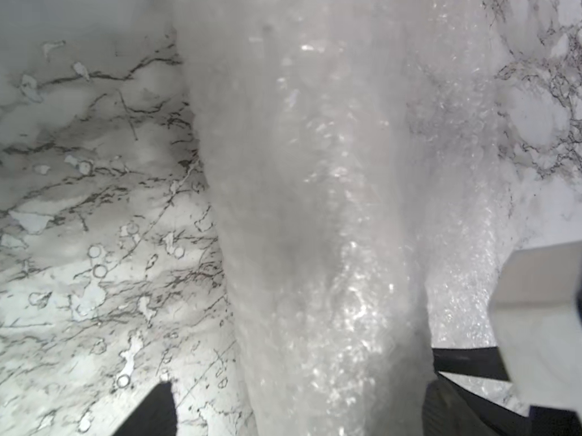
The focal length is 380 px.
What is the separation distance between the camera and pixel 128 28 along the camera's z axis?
14.5 centimetres

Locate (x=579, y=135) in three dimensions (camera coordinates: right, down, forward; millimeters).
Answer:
(302, -83, 393)

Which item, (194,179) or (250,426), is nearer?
(194,179)

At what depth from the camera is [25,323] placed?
0.14 m

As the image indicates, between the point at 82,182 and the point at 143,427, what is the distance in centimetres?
9.8

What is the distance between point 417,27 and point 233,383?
225 millimetres

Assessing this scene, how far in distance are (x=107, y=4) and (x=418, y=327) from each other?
6.35 inches

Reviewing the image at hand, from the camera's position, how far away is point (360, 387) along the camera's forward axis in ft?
0.43

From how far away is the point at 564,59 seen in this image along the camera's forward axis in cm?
35.6

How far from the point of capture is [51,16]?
0.13m

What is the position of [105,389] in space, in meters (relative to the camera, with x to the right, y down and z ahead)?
(-0.077, 0.066, 0.163)

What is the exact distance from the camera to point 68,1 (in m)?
0.13

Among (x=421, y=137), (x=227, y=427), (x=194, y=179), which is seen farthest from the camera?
(x=421, y=137)

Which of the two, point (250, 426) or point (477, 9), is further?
point (477, 9)

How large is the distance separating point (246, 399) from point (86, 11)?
18.1 cm

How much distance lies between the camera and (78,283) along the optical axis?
0.498ft

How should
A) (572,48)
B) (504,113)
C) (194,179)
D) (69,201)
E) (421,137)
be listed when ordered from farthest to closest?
(572,48)
(504,113)
(421,137)
(194,179)
(69,201)

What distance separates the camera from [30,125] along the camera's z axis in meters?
0.13

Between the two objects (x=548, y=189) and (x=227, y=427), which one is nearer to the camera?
(x=227, y=427)

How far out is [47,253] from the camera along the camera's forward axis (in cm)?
14.4

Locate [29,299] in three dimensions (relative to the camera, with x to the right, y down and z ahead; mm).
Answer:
(-97, 28, 144)

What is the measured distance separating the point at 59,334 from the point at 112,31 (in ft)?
0.37

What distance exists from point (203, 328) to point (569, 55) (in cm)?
40.9
